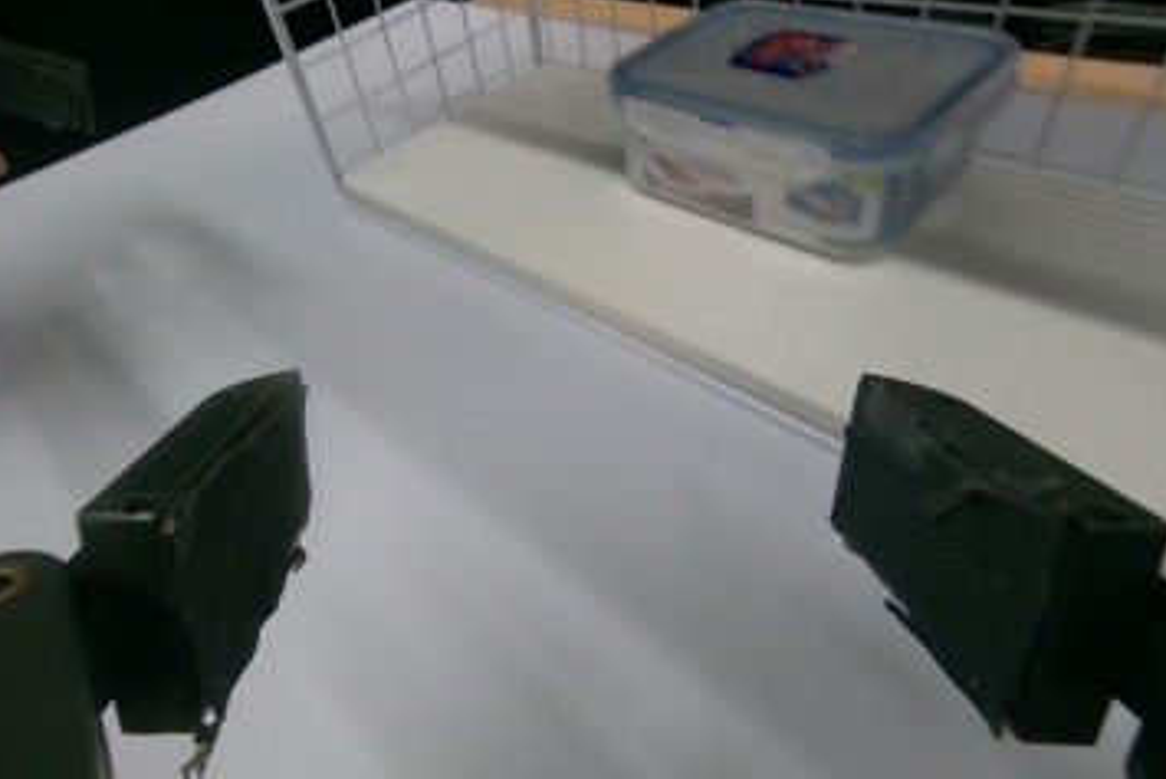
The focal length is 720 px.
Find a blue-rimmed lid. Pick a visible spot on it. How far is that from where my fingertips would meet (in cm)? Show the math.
Where the fingertips would meet: pixel (557, 425), depth ≈ 11.2 cm
Blue-rimmed lid: pixel (832, 77), depth ≈ 24.9 cm
Ahead = object depth - fingertip depth = 24.9 - 11.2 = 13.7 cm
Right of the fingertips ≈ 10.7 cm
Down from the fingertips ≈ -11.4 cm
Total distance = √(ahead² + right² + down²) = √(13.7² + 10.7² + (-11.4)²) = 20.8 cm
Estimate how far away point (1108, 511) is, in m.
0.064
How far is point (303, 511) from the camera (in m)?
0.089
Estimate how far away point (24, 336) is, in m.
0.341
